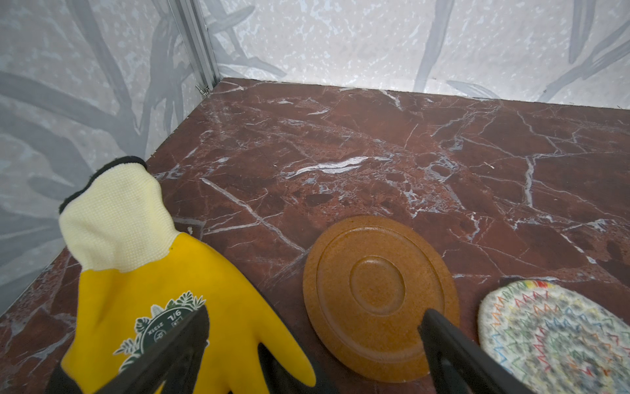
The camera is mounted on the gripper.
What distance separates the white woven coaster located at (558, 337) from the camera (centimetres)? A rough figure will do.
14 cm
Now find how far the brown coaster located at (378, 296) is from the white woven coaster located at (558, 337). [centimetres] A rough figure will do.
12 cm
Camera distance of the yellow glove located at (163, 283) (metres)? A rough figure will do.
0.14 m
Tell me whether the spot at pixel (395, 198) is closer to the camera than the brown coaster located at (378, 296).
no
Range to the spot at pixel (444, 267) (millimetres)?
167 mm
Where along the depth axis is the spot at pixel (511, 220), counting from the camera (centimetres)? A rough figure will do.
21 cm
